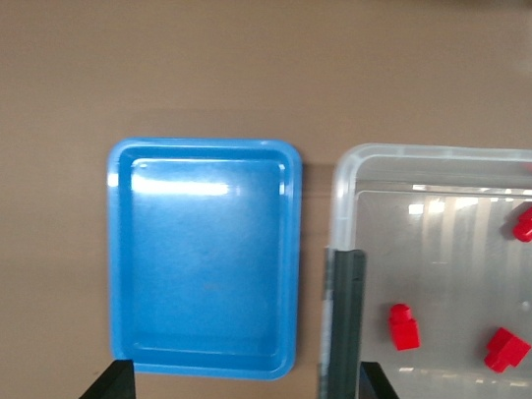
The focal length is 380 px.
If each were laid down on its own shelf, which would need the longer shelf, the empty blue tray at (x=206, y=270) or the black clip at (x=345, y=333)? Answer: The empty blue tray.
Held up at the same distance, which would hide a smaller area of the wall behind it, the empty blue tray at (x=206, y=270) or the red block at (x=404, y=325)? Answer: The red block.
